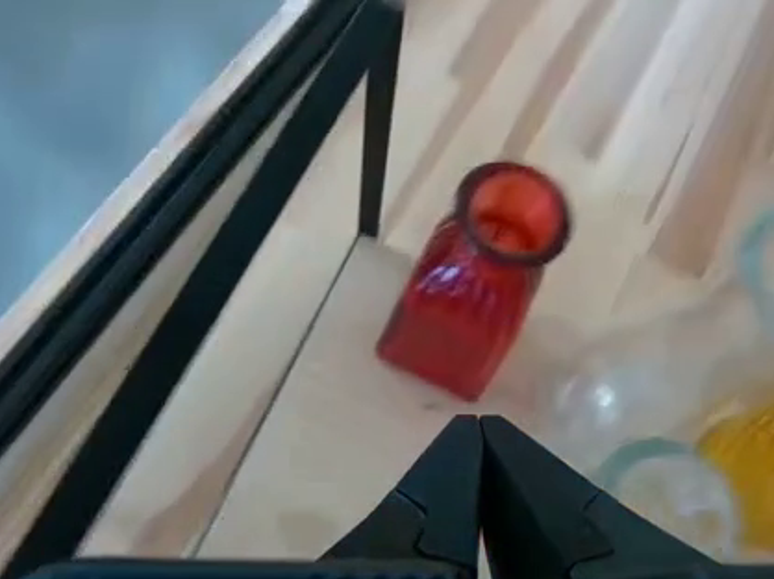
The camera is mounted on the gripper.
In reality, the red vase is 43 millimeters wide.
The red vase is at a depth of 227 millimeters.
